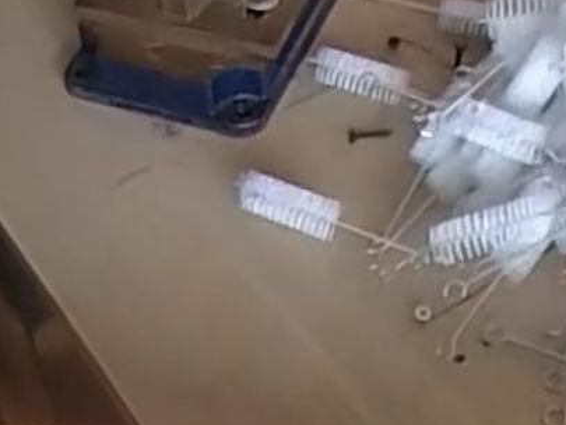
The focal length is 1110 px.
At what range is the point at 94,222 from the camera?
0.555m

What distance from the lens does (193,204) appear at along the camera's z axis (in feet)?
1.851

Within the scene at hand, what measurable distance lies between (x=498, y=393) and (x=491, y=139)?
12.9 centimetres

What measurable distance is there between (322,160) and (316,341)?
12.0cm

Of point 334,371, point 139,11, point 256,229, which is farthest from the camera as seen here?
point 139,11

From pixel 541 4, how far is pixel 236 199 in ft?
0.593

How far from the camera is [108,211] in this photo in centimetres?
56.0

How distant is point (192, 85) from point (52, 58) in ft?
0.369

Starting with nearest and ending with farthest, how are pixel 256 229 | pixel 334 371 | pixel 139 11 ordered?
pixel 334 371 < pixel 256 229 < pixel 139 11

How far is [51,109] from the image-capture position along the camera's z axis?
2.027ft

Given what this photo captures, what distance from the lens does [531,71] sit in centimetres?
54.4

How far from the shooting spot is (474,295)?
0.513 meters

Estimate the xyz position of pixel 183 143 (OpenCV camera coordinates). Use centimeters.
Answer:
(-5.3, -3.7, 59.6)

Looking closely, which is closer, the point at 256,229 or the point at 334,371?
the point at 334,371

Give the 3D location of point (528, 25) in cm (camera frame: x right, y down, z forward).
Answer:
(12.3, -9.3, 55.2)

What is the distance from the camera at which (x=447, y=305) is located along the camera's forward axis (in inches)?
20.11

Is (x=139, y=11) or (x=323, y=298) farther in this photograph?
(x=139, y=11)

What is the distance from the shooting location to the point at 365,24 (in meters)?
0.666

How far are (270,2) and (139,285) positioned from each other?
181mm

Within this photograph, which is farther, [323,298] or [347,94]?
[347,94]

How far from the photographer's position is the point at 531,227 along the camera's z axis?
1.668ft

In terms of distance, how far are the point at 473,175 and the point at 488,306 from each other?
70 mm

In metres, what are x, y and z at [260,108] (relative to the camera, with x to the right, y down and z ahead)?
(-0.012, -0.056, 0.601)
